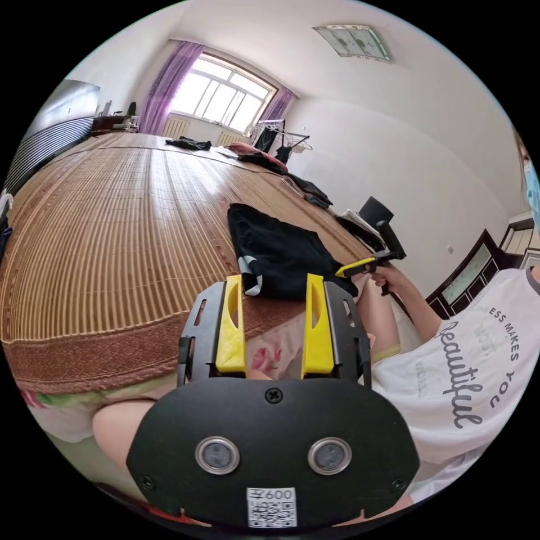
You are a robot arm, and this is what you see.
[request] Does pixel (187, 286) sit beyond the 20 cm mark from the camera?
[reply] Yes
[request] Which is the closer of the two, pixel (180, 153) or pixel (178, 328)?
[reply] Pixel (178, 328)
[request] What depth does the camera see pixel (319, 201) at?
[reply] 126.6 cm
[request] Need depth of pixel (283, 214) from the camera.
[reply] 73.1 cm
[request] Estimate the camera's range to pixel (273, 183).
[reply] 108.3 cm
